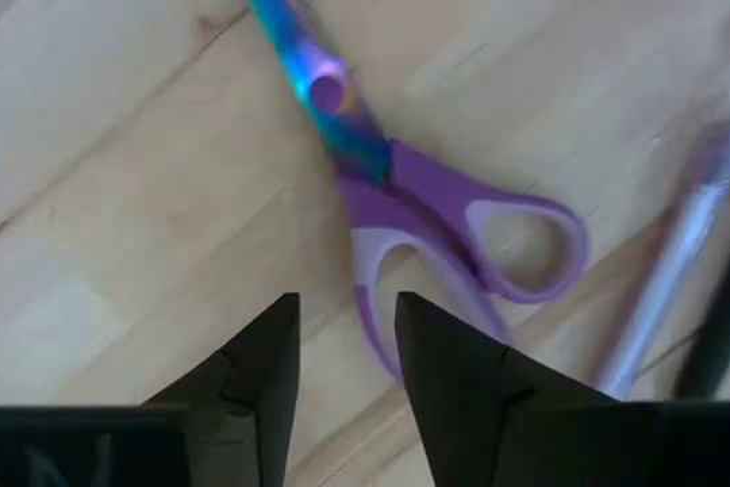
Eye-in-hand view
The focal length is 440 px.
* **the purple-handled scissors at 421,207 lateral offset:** right: 0.020 m
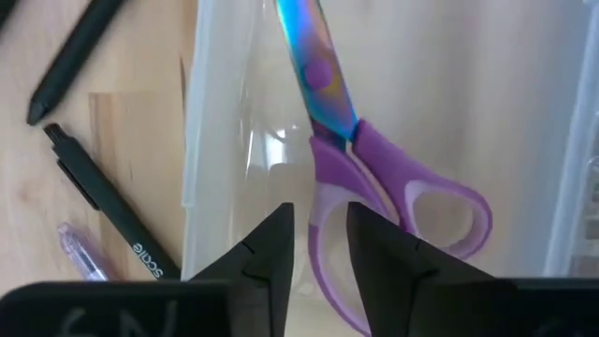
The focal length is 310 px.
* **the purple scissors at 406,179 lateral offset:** right: 0.030 m
